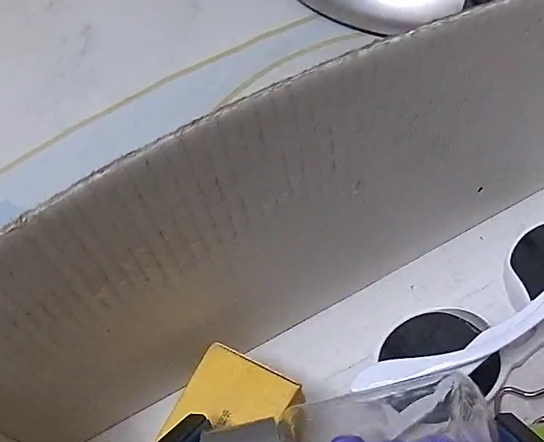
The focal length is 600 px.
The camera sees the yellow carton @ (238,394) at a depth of 6.8 in.
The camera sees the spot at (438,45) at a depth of 5.6 in.
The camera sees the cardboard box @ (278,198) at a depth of 6.1 in.
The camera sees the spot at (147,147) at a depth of 4.9 in.
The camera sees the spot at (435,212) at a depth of 8.0 in.
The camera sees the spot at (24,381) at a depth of 6.0 in.
